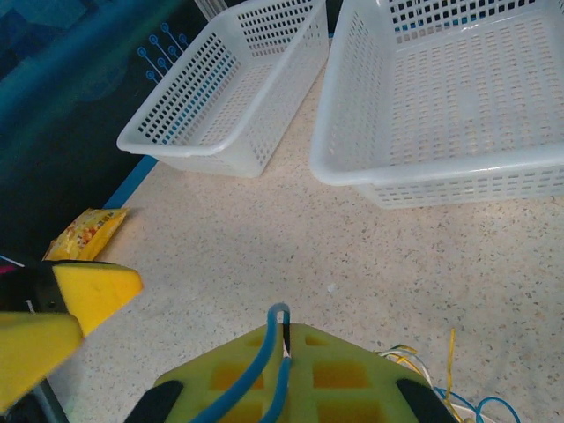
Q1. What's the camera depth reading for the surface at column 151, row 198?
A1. About 23.7 inches.

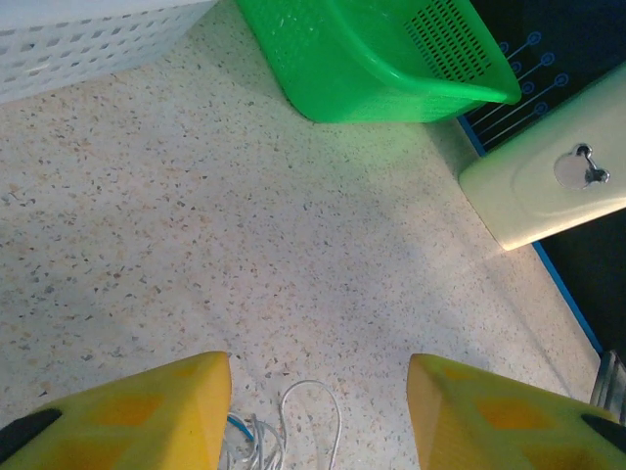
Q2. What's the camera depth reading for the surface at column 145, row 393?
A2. About 2.8 inches.

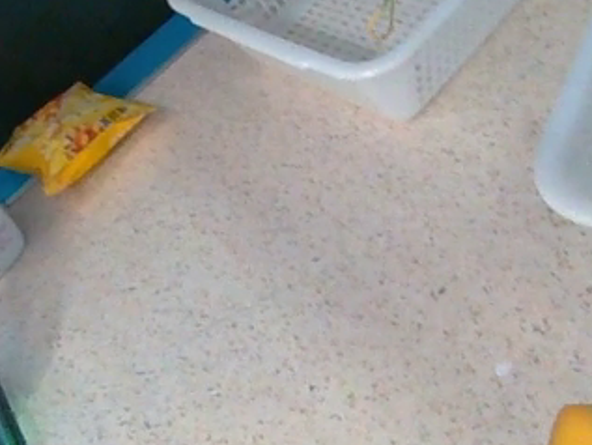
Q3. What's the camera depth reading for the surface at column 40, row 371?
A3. About 22.8 inches.

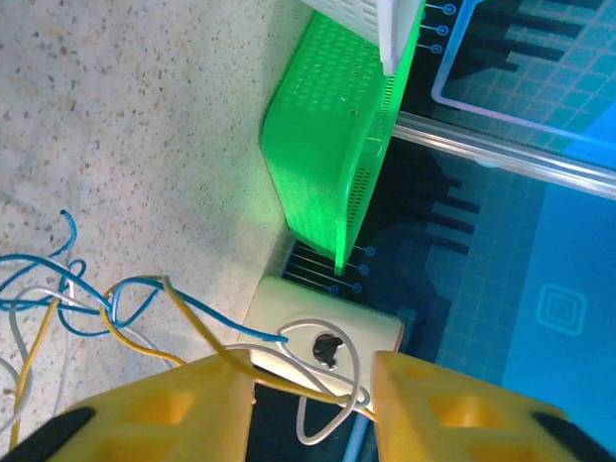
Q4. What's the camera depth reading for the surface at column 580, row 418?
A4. About 24.1 inches.

